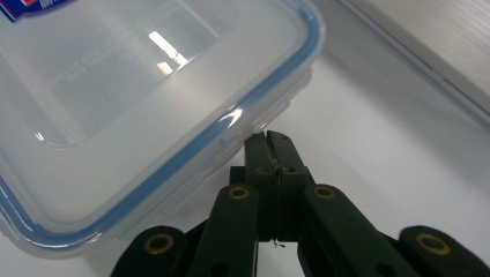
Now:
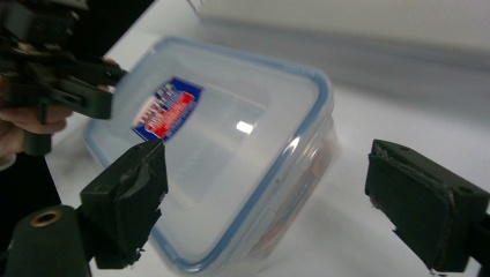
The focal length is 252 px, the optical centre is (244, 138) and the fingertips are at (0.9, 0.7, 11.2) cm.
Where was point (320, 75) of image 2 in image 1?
[314, 14]
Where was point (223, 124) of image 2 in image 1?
[148, 30]
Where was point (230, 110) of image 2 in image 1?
[161, 13]
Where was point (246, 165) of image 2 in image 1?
[175, 107]
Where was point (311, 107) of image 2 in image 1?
[291, 54]
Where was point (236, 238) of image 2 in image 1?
[140, 207]
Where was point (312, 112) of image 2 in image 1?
[292, 61]
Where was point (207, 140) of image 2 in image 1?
[117, 43]
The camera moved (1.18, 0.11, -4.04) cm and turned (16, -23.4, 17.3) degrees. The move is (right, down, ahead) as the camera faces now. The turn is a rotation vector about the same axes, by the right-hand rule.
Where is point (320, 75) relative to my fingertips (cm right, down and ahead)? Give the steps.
Same point in image 1: (314, 14)
Lens distortion: small
Without the rotation = (314, 14) rotated by (-16, 23.4, -17.3) degrees = (393, 47)
Shift in x = 393 - 320 = 73 px
Pixels from centre = 393 - 244 = 149 px
Depth = (focal length × move right - pixels from centre × move ahead) / shift = (252 × 1.18 - 149 × (-4.04)) / 73 = (297.36 - (-601.96)) / 73 = 899.32 / 73 = 12.3 cm
Right of the camera = (x - centre x) × depth / focal length = (320 - 244) × 12.3 / 252 = 3.7 cm
Down from the camera = (y - centre y) × depth / focal length = (75 - 138) × 12.3 / 252 = -3.1 cm
From the fingertips = (right, down, depth) - fingertips = (3.7, -3.1, 12.3) - (0.9, 0.7, 11.2) = (2.8, -3.8, 1.1) cm
Between the fingers? no
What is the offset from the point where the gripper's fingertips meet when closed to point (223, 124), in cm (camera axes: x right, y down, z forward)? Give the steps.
Same point in image 1: (148, 30)
Lens distortion: small
Without the rotation = (148, 30) rotated by (-16, 23.4, -17.3) degrees = (243, 125)
Shift in x = 243 - 223 = 20 px
Pixels from centre = 243 - 244 = -1 px
Depth = (focal length × move right - pixels from centre × move ahead) / shift = (252 × 1.18 - (-1) × (-4.04)) / 20 = (297.36 - 4.04) / 20 = 293.32 / 20 = 14.7 cm
Right of the camera = (x - centre x) × depth / focal length = (223 - 244) × 14.7 / 252 = -1.2 cm
Down from the camera = (y - centre y) × depth / focal length = (124 - 138) × 14.7 / 252 = -0.8 cm
From the fingertips = (right, down, depth) - fingertips = (-1.2, -0.8, 14.7) - (0.9, 0.7, 11.2) = (-2.1, -1.5, 3.5) cm
Between the fingers? no
